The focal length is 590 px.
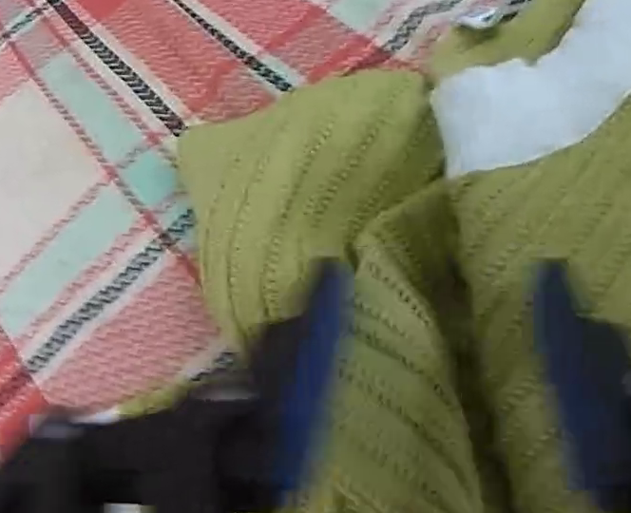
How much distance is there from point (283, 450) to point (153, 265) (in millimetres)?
154

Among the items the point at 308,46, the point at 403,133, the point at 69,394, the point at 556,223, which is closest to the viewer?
the point at 556,223

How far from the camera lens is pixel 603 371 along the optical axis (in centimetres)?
8.5

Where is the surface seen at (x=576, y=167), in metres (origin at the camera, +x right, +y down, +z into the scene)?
(0.067, -0.022, 0.138)

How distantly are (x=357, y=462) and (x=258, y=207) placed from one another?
7.6 centimetres

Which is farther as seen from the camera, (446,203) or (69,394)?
(69,394)

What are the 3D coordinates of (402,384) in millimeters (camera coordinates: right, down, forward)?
(21, 33, 147)

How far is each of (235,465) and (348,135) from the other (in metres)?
0.109

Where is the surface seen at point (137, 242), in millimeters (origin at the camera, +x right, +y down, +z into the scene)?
(-71, -3, 225)

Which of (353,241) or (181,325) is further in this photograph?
(181,325)

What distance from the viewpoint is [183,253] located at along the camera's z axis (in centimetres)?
22.1

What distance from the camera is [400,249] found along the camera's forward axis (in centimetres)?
15.5

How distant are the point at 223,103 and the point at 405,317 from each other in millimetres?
137

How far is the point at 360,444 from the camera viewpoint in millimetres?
147

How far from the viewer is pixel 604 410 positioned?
0.078m

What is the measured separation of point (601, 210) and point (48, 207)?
0.703 ft

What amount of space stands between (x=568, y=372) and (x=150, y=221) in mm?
177

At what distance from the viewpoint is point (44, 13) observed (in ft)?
0.896

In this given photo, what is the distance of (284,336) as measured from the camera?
0.335 ft

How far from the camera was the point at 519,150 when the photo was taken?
0.462ft

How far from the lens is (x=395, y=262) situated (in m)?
0.152

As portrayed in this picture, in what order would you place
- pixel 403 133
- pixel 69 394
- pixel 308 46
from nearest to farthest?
pixel 403 133, pixel 69 394, pixel 308 46

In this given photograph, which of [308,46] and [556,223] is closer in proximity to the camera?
[556,223]
